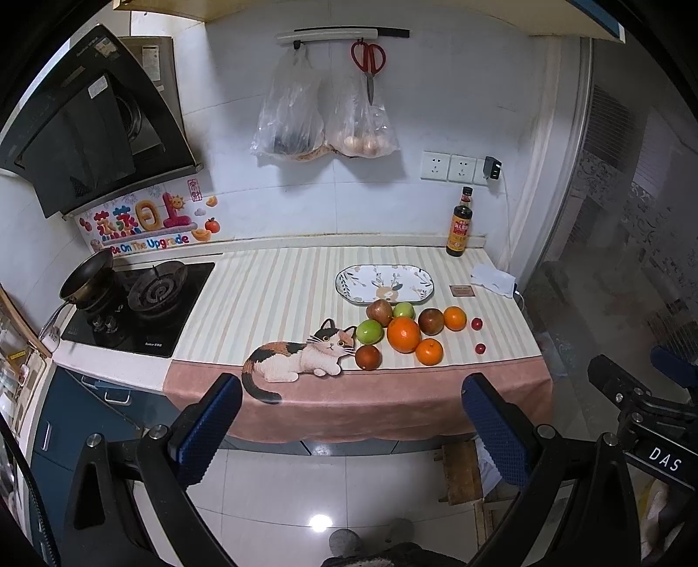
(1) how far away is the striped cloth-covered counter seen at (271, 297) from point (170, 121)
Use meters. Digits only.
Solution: 0.576
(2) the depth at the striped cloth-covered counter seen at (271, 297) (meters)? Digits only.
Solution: 0.732
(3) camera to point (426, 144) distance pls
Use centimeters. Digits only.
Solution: 65.5
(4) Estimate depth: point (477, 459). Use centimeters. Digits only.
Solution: 85.7
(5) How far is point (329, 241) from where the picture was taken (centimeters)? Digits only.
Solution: 88.8
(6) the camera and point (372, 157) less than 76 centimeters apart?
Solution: Yes
